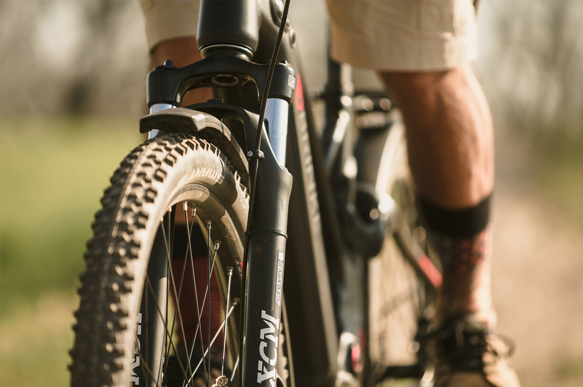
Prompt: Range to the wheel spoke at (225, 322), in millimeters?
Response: about 1083 millimeters

